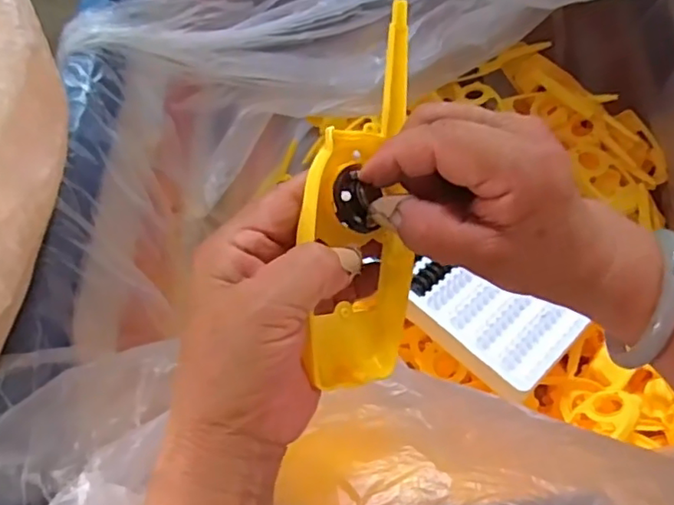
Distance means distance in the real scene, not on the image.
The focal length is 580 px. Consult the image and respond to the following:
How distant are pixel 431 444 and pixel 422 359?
0.367 m

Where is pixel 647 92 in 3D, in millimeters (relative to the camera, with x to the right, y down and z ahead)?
(426, -220, 781)

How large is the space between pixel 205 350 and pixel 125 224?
9.38 inches

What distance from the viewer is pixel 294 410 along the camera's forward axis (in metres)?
0.233

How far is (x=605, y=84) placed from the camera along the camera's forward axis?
85.6 cm

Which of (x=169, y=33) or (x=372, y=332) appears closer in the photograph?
(x=372, y=332)

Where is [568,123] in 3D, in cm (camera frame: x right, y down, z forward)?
(30.7, -17.1, 75.9)

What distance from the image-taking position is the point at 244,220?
0.790 feet

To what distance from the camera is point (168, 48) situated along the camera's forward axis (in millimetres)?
449

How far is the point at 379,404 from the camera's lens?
0.313 m

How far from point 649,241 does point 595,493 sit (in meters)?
0.122

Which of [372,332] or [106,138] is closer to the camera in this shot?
[372,332]

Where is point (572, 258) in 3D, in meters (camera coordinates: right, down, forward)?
(0.097, 0.003, 0.237)

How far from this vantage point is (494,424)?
312 millimetres

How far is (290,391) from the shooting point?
0.227m

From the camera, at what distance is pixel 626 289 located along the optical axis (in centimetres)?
24.9

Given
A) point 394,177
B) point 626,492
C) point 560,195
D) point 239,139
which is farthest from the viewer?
point 239,139

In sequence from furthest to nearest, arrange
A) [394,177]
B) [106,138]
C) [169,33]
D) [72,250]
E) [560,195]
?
[169,33] > [106,138] > [72,250] > [394,177] > [560,195]

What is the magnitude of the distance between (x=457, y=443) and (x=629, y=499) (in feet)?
0.276

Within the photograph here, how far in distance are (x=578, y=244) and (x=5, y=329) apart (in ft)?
0.960

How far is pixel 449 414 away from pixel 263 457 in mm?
125

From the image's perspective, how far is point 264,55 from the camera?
0.509 meters
